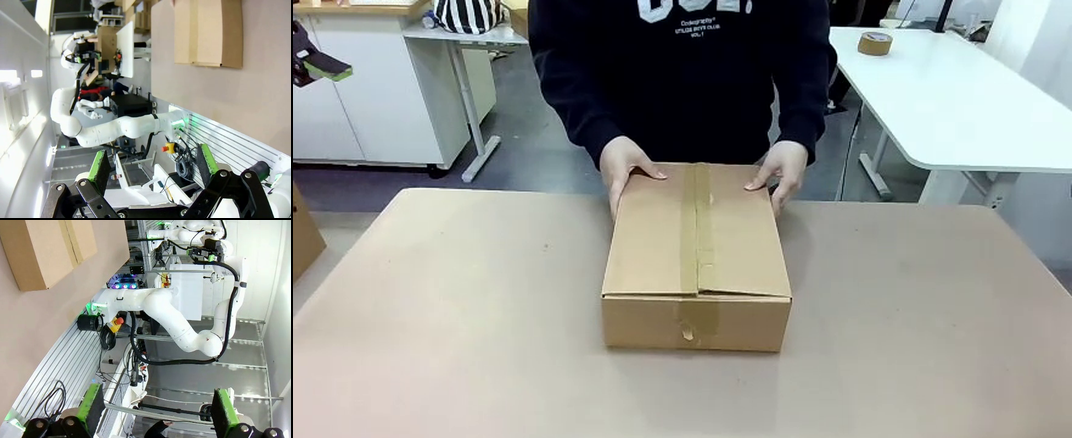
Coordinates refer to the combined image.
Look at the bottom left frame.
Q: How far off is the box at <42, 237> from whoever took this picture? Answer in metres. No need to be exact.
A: 0.4
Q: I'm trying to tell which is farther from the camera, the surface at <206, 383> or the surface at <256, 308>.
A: surface at <256, 308>
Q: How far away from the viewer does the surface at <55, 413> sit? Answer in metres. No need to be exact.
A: 0.7
